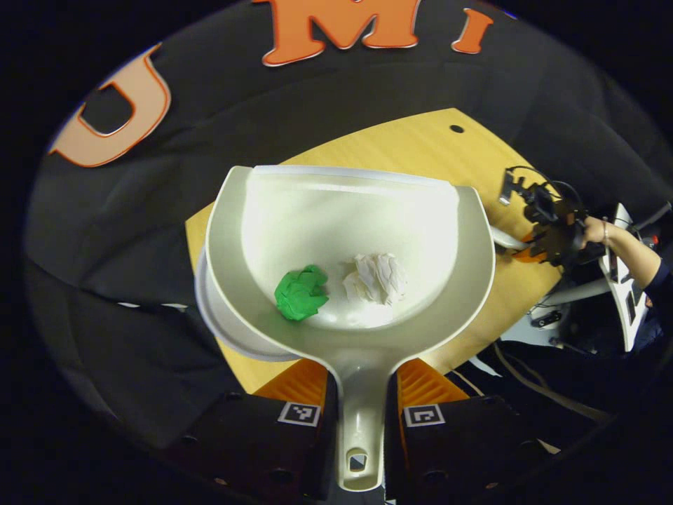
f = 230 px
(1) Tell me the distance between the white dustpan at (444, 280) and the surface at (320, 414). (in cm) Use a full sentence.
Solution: The actual distance between the white dustpan at (444, 280) and the surface at (320, 414) is close to 13.4cm.
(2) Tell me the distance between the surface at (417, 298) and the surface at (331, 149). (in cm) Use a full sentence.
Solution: The actual distance between the surface at (417, 298) and the surface at (331, 149) is close to 59.4cm.
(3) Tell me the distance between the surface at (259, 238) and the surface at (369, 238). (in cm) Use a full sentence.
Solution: The actual distance between the surface at (259, 238) and the surface at (369, 238) is close to 8.2cm.
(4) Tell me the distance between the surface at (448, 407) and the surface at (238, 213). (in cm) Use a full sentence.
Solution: The actual distance between the surface at (448, 407) and the surface at (238, 213) is close to 18.2cm.
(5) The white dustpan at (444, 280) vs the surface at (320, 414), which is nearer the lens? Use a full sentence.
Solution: In this photo, of the white dustpan at (444, 280) and the surface at (320, 414), the one closer to the camera is the surface at (320, 414).
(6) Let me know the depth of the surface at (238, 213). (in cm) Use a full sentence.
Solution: Along the camera's viewing axis, the surface at (238, 213) is 15.4cm out.
